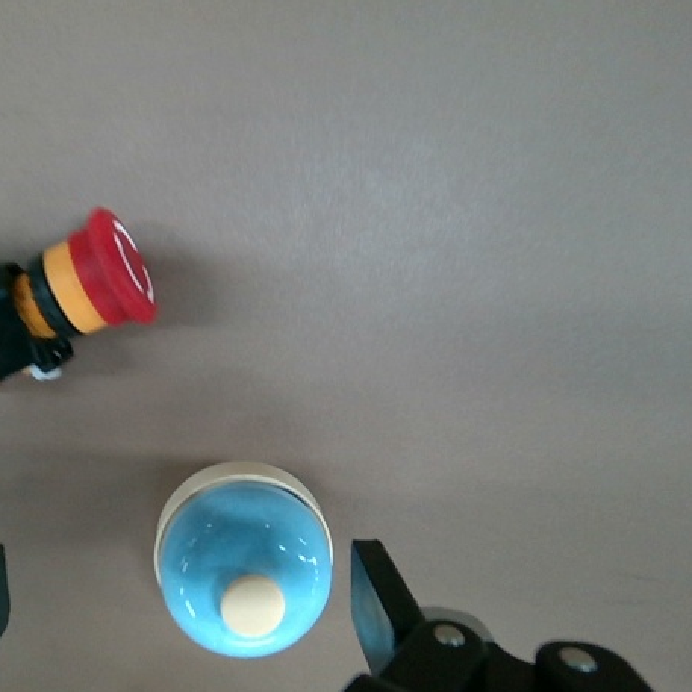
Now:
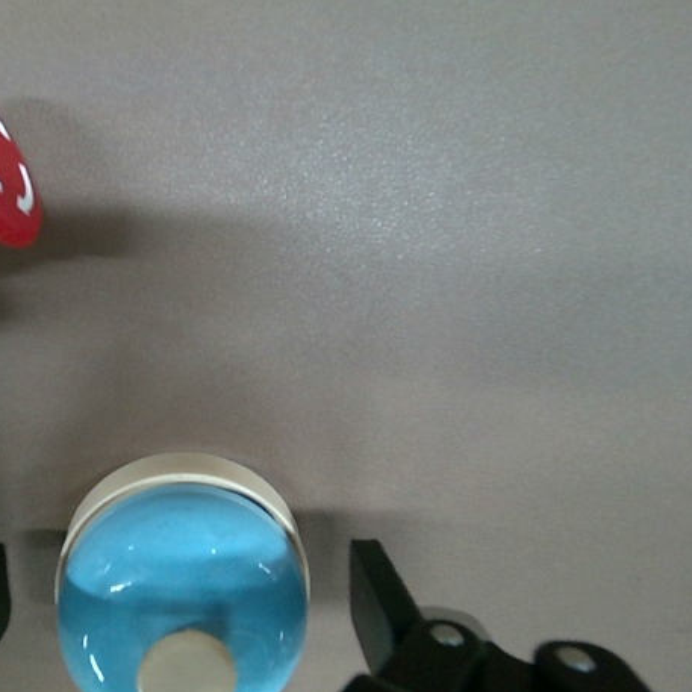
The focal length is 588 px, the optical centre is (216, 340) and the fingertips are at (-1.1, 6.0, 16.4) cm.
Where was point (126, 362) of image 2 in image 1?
[206, 395]
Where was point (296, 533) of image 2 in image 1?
[322, 519]
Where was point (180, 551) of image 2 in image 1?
[245, 525]
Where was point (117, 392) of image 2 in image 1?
[199, 417]
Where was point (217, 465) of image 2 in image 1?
[269, 469]
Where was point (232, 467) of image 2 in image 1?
[279, 470]
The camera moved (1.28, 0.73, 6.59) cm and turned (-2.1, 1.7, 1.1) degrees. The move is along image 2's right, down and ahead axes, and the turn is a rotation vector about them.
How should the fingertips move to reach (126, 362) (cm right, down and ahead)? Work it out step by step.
Same point in image 1: (206, 395)
Lens distortion: small
With the camera's turn undone = (206, 395) rotated by (2.1, -1.7, -1.1) degrees = (189, 374)
Parallax in x = 189 − 126 = 63 px
Pixels from centre = 189 − 216 = -27 px
Depth = (focal length × move right − pixels from centre × move ahead) / parallax = (588 × 1.28 − (-27) × 6.59) / 63 = (752.64 − (-177.93)) / 63 = 930.57 / 63 = 14.8 cm
Right of the camera = (x − centre x) × depth / focal length = (126 − 216) × 14.8 / 588 = -2.3 cm
Down from the camera = (y − centre y) × depth / focal length = (362 − 340) × 14.8 / 588 = 0.6 cm
Offset = (right, down, depth) − fingertips = (-2.3, 0.6, 14.8) − (-1.1, 6.0, 16.4) = (-1.2, -5.4, -1.6) cm
If I closed now, would that point be between the fingertips? no
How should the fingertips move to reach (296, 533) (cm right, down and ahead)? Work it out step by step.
Same point in image 1: (322, 519)
Lens distortion: small
With the camera's turn undone = (322, 519) rotated by (2.1, -1.7, -1.1) degrees = (306, 493)
Parallax in y = 493 − 533 = -40 px
Pixels from centre = 493 − 340 = 153 px
Depth = (focal length × move down − pixels from centre × move ahead) / parallax = (588 × 0.73 − 153 × 6.59) / (-40) = (429.24 − 1008.27) / (-40) = -579.03 / (-40) = 14.5 cm
Right of the camera = (x − centre x) × depth / focal length = (296 − 216) × 14.5 / 588 = 2.0 cm
Down from the camera = (y − centre y) × depth / focal length = (533 − 340) × 14.5 / 588 = 4.8 cm
Offset = (right, down, depth) − fingertips = (2.0, 4.8, 14.5) − (-1.1, 6.0, 16.4) = (3.1, -1.2, -1.9) cm
If I closed now, would that point be between the fingertips? maybe
